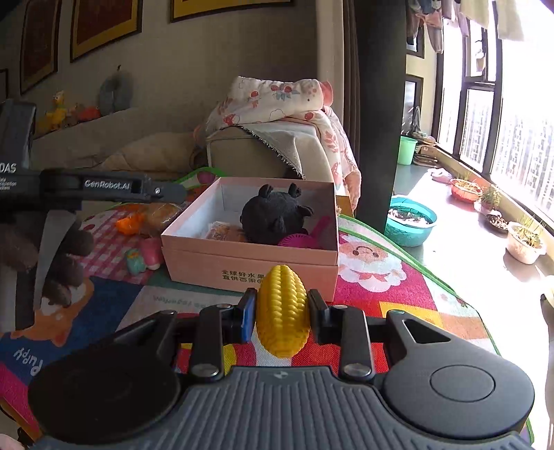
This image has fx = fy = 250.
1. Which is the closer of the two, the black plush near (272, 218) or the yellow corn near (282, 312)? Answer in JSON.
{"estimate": "yellow corn"}
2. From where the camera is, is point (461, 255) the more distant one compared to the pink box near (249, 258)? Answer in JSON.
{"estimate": true}
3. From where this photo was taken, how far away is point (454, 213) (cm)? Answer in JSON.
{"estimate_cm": 166.4}
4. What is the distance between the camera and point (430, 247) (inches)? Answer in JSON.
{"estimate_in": 51.1}
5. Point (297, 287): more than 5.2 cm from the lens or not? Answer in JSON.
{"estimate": true}
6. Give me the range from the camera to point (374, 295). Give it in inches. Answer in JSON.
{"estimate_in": 11.2}
